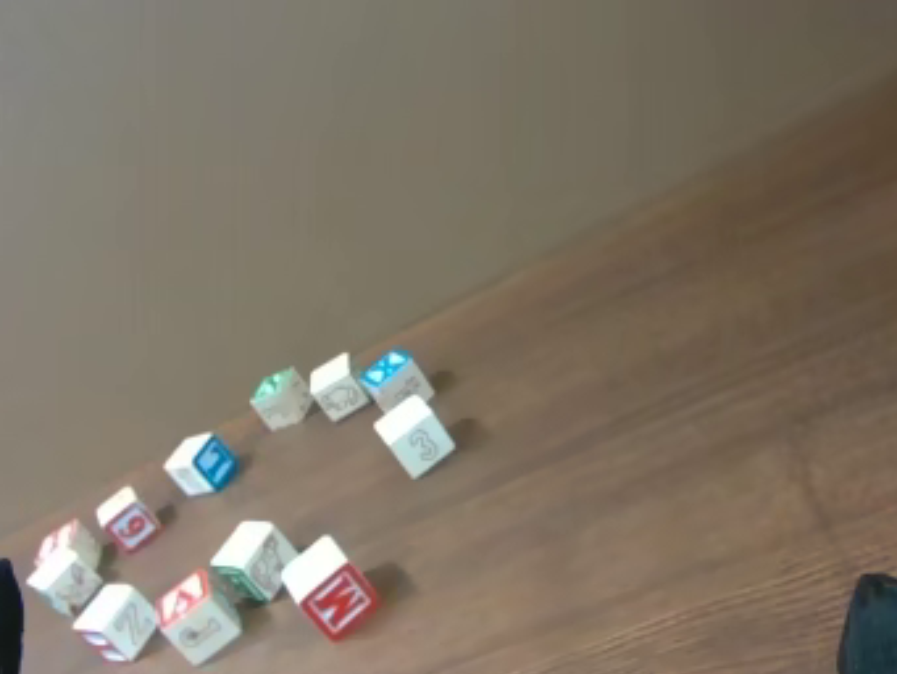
What gripper opening do I need for the red-lettered cube located at [330, 591]? I need it in cm. Around 4.1 centimeters
From this vantage point, how far off is the red-lettered cube located at [330, 591]? I need it in cm. Around 38.5 centimeters
I want to know how far the red-lettered cube located at [330, 591] is from the pale cube located at [414, 433]. I need it in cm. Around 10.1 centimeters
